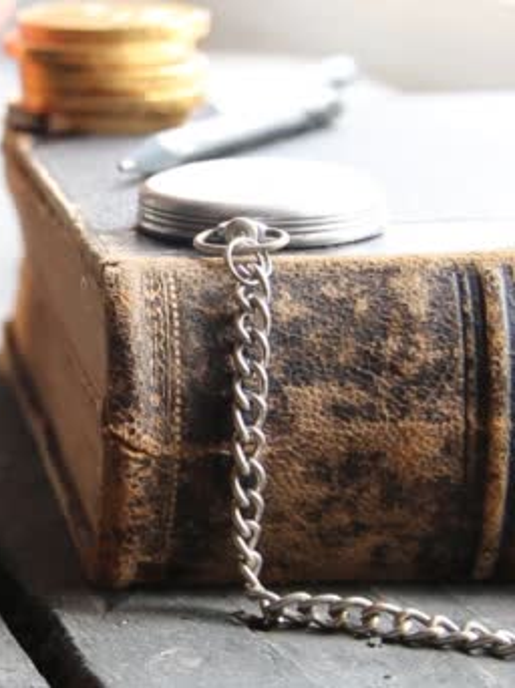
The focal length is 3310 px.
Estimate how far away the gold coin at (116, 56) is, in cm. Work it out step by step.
Edge pixels: (10, 53), (199, 53)
Physical size parallel to the image plane ≈ 3.2 cm
Size in pixels = 199 - 10 = 189 px
Distance from the camera = focal length * physical size / size in pixels = 3310 * 3.2 / 189 = 56.0 cm
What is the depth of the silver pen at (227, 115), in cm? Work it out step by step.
Edge pixels: (131, 150), (354, 81)
Physical size parallel to the image plane ≈ 3.8 cm
Size in pixels = sqrt((354 - 131)^2 + (150 - 81)^2) = 233 px
Distance from the camera = focal length * physical size / size in pixels = 3310 * 3.8 / 233 = 54.0 cm
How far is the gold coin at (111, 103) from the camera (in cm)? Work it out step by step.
Edge pixels: (19, 103), (203, 101)
Physical size parallel to the image plane ≈ 3.1 cm
Size in pixels = sqrt((203 - 19)^2 + (103 - 101)^2) = 184 px
Distance from the camera = focal length * physical size / size in pixels = 3310 * 3.1 / 184 = 55.8 cm
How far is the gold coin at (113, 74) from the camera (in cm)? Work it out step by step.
Edge pixels: (19, 76), (207, 72)
Physical size parallel to the image plane ≈ 3.1 cm
Size in pixels = sqrt((207 - 19)^2 + (76 - 72)^2) = 188 px
Distance from the camera = focal length * physical size / size in pixels = 3310 * 3.1 / 188 = 54.6 cm
